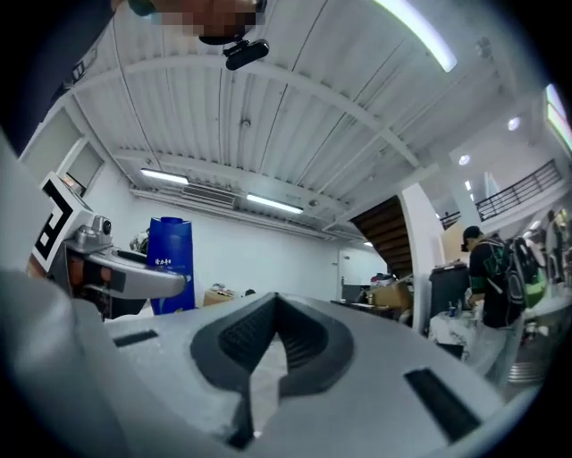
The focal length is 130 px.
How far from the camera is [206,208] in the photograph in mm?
2975

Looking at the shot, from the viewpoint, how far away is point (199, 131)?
5.176 ft

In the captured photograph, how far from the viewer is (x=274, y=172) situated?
2304 millimetres

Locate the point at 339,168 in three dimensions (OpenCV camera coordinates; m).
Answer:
(0.967, -0.962, 1.993)

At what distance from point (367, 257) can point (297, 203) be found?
12.245ft

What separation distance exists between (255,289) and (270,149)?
10.173 ft

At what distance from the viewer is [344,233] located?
12.166 ft

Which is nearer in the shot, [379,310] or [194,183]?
[379,310]

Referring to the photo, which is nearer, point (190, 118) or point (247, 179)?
point (190, 118)

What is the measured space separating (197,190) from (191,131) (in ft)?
4.485

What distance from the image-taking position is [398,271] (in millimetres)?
2996

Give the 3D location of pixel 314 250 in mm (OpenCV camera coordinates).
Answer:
(1063, 693, 4072)

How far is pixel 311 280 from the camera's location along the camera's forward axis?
3.771 metres

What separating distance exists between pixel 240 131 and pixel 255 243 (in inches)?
103.63

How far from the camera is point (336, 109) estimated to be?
1.171 m

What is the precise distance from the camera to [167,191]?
9.291 ft

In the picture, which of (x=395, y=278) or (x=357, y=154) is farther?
(x=395, y=278)
